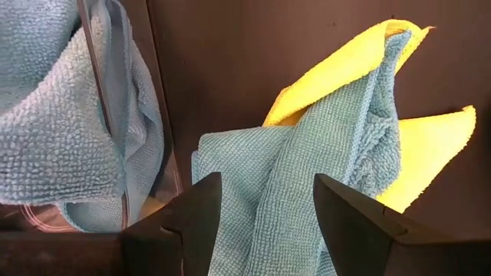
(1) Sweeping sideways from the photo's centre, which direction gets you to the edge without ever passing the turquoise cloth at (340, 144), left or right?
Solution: Left
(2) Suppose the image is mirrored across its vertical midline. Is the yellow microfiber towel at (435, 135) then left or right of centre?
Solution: Left
